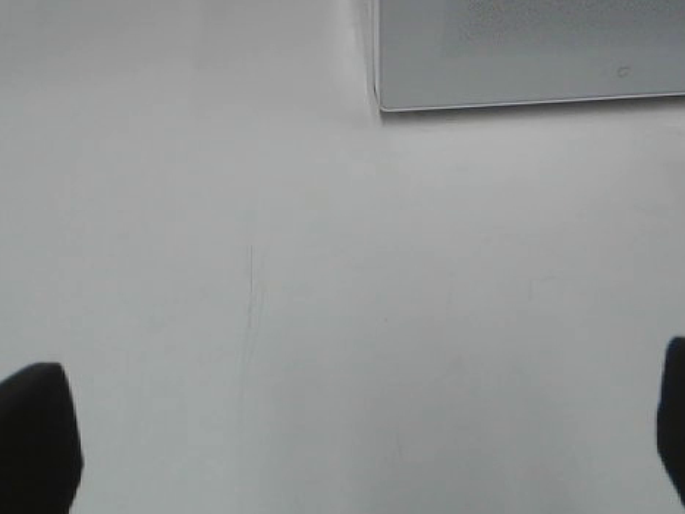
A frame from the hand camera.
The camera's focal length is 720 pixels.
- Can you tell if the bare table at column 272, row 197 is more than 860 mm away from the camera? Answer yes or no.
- No
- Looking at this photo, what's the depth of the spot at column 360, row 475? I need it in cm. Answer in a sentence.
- In this image, the depth of the spot at column 360, row 475 is roughly 37.9 cm.
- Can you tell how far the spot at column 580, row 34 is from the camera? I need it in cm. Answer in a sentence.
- The camera sees the spot at column 580, row 34 at a depth of 47.7 cm.
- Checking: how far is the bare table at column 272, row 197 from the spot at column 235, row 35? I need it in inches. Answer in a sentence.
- A straight line from the bare table at column 272, row 197 to the spot at column 235, row 35 would be 7.5 in long.
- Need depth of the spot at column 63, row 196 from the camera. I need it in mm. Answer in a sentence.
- The spot at column 63, row 196 has a depth from the camera of 515 mm.
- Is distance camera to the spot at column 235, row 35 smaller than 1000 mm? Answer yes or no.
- Yes
